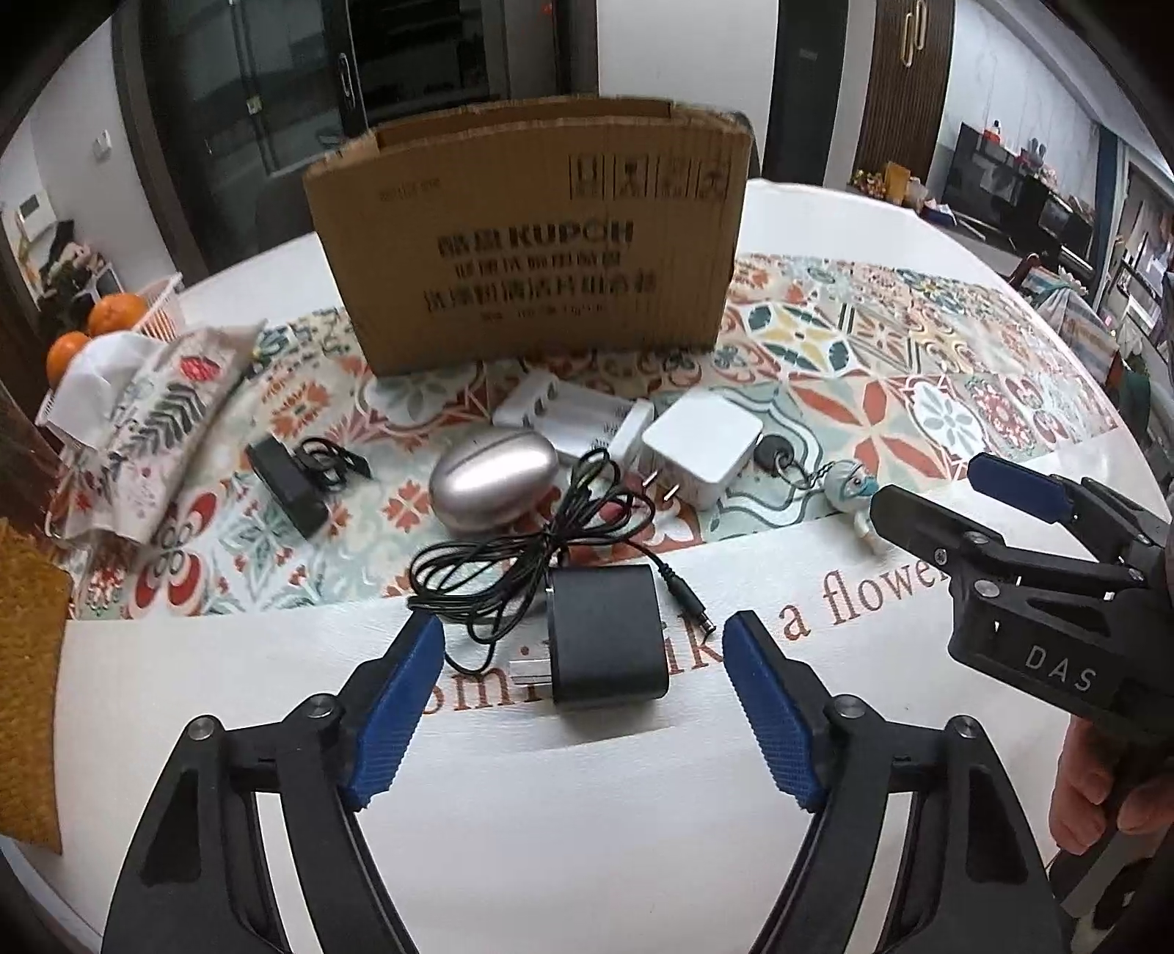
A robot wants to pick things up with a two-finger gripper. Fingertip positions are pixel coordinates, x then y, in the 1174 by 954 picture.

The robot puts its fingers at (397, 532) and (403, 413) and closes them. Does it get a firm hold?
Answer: No

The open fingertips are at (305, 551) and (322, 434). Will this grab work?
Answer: Yes

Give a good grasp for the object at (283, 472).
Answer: [[266, 514], [351, 436]]

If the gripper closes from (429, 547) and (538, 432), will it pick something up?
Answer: Yes

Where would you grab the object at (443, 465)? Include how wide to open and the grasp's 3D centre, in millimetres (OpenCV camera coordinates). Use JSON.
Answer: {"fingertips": [[422, 520], [567, 456]], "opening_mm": 78, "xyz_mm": [-41, -6, 214]}

